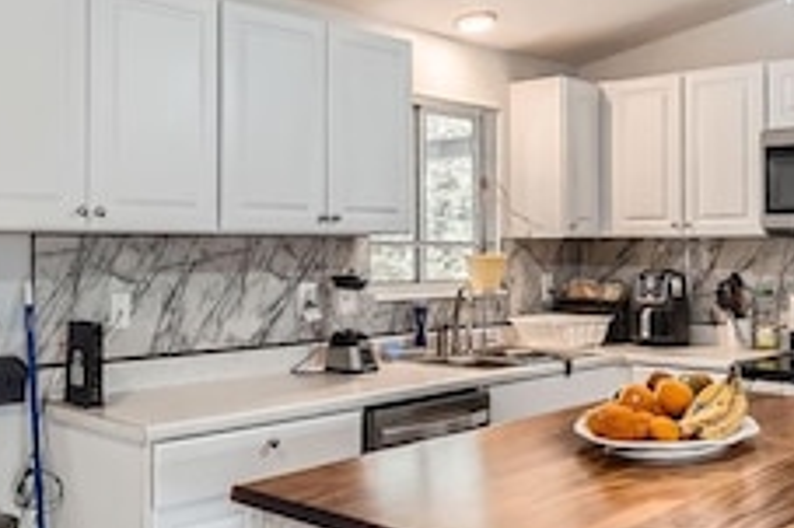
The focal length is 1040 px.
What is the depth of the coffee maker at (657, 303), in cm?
465.6
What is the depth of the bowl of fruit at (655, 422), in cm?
222.5
